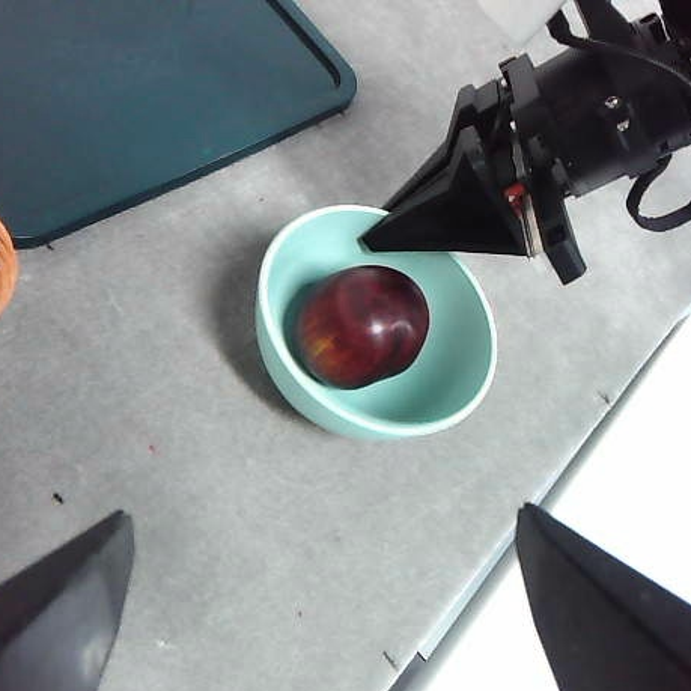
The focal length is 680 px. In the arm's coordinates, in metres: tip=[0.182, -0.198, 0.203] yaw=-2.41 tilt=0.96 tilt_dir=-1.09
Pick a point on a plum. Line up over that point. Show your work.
Plum: pixel (360, 327)
Spot straight below the gripper: (176, 668)
Gap right in the picture ~ 0.058 m
Gap up in the picture ~ 0.138 m
Picture right, in the arm's axes = (cos(yaw), sin(yaw)) = (cos(-2.41), sin(-2.41)) = (-0.744, -0.668)
Picture up, in the arm's axes = (-sin(yaw), cos(yaw)) = (0.668, -0.744)
Move = gap right * picture right + gap up * picture up = 0.058 * (-0.744, -0.668) + 0.138 * (0.668, -0.744) = (0.049, -0.141) m
Goal = tip + move = (0.182, -0.198) + (0.049, -0.141) = (0.231, -0.339) m
Length of the move = sqrt(0.049**2 + (-0.141)**2) = 0.149 m
Lined up before the move (within 0.02 m)? 0.149 >= 0.02, so no
